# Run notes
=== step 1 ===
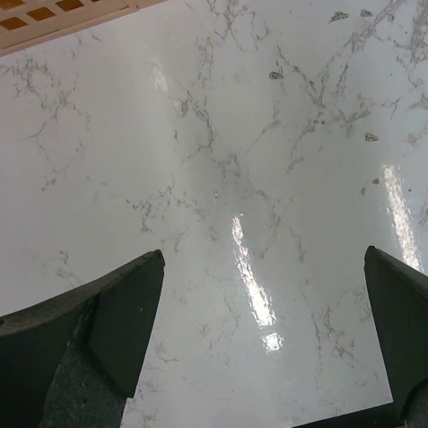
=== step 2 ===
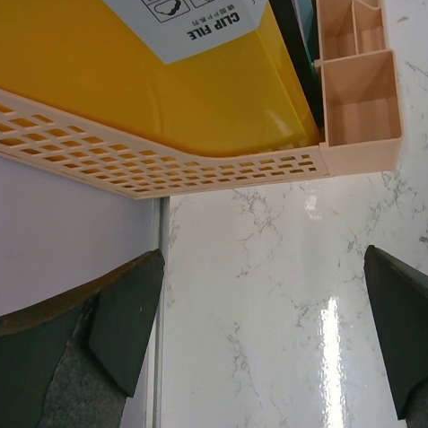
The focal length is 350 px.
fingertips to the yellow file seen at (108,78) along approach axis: 10.6 centimeters
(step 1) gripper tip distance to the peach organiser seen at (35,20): 23.4 centimeters
